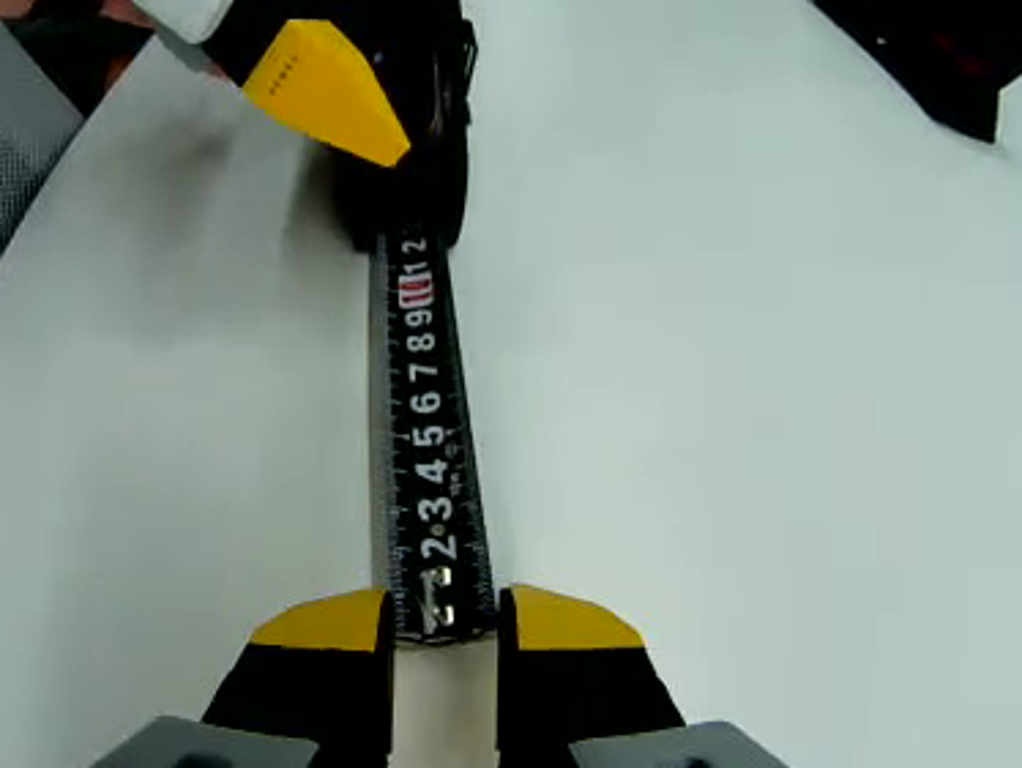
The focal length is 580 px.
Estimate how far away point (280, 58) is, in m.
0.149
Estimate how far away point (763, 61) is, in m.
0.308
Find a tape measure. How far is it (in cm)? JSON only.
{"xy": [435, 569], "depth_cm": 11.7}
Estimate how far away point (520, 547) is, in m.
0.139
